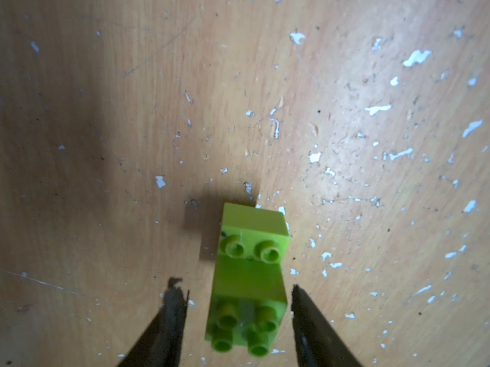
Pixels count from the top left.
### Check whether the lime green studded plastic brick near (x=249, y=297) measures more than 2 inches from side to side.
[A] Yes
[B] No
B

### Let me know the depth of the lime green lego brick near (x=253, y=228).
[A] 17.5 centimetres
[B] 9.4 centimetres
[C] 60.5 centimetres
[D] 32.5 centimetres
B

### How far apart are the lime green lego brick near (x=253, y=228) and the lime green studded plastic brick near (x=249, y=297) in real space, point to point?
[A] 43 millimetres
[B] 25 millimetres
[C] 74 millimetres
B

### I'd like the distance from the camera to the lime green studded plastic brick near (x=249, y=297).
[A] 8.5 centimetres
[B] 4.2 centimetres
A

